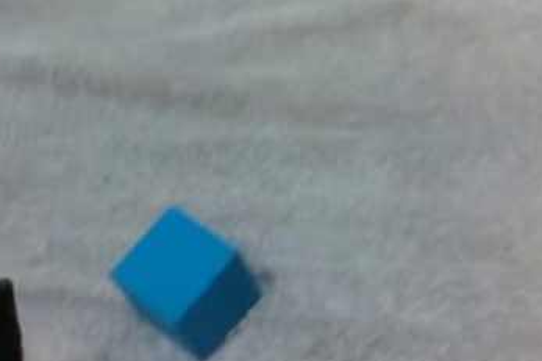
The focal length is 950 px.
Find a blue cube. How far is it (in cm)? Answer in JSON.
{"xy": [181, 277], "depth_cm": 36.1}
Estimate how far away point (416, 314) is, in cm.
36.7
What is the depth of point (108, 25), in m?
0.50
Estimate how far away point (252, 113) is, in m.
0.44
